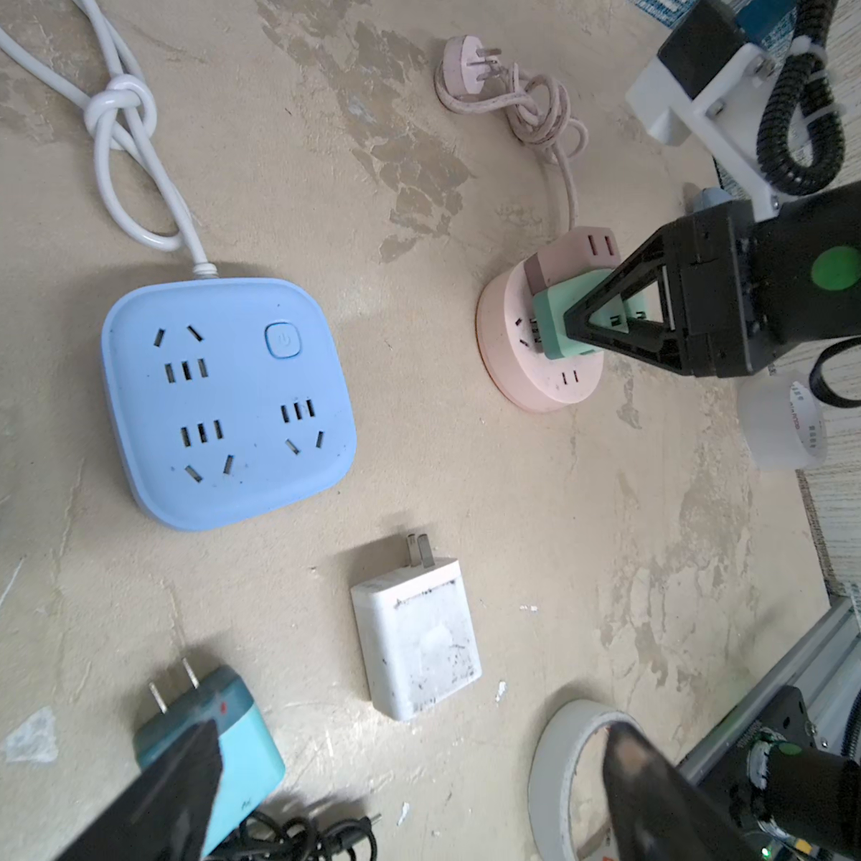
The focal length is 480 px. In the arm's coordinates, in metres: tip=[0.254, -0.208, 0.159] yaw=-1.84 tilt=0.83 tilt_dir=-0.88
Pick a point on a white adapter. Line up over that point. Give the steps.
White adapter: pixel (414, 620)
Spot straight below the gripper: (232, 592)
Error right in the image ≈ 0.078 m
Error up in the image ≈ -0.015 m
Image right, in the arm's axes = (cos(yaw), sin(yaw)) = (cos(-1.84), sin(-1.84)) = (-0.266, -0.964)
Image up, in the arm's axes = (-sin(yaw), cos(yaw)) = (0.964, -0.266)
Move = error right × image right + error up × image up = 0.078 × (-0.266, -0.964) + (-0.015) × (0.964, -0.266) = (-0.035, -0.071) m
Target = tip + move = (0.254, -0.208) + (-0.035, -0.071) = (0.219, -0.279) m
Length of the move = √((-0.035)² + (-0.071)²) = 0.079 m
Lined up already (within 0.02 m)? 0.079 ≥ 0.02, so no
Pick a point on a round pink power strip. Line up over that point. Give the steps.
Round pink power strip: pixel (543, 384)
Spot straight below the gripper: (232, 592)
Error right in the image ≈ 0.183 m
Error up in the image ≈ 0.110 m
Image right, in the arm's axes = (cos(yaw), sin(yaw)) = (cos(-1.84), sin(-1.84)) = (-0.266, -0.964)
Image up, in the arm's axes = (-sin(yaw), cos(yaw)) = (0.964, -0.266)
Move = error right × image right + error up × image up = 0.183 × (-0.266, -0.964) + 0.110 × (0.964, -0.266) = (0.057, -0.206) m
Target = tip + move = (0.254, -0.208) + (0.057, -0.206) = (0.311, -0.414) m
Length of the move = √(0.057² + (-0.206)²) = 0.214 m
Lined up already (within 0.02 m)? 0.214 ≥ 0.02, so no
